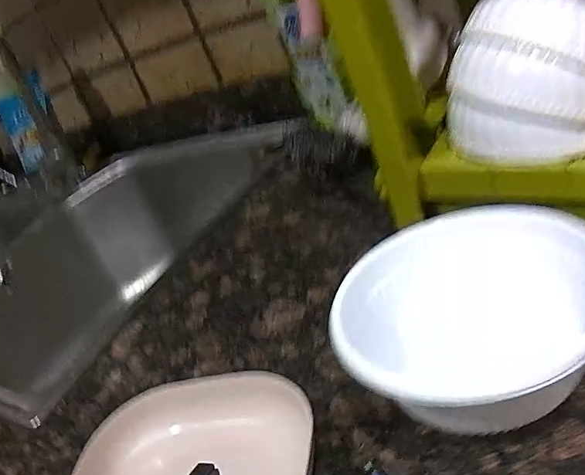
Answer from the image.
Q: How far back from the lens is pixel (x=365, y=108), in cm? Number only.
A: 32.7
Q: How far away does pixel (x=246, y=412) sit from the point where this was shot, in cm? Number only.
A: 28.3
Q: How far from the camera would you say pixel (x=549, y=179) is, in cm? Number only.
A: 30.2
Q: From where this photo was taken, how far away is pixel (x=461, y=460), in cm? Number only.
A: 22.7
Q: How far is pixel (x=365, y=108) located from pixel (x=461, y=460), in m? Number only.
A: 0.200
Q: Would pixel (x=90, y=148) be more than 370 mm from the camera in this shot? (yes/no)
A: Yes
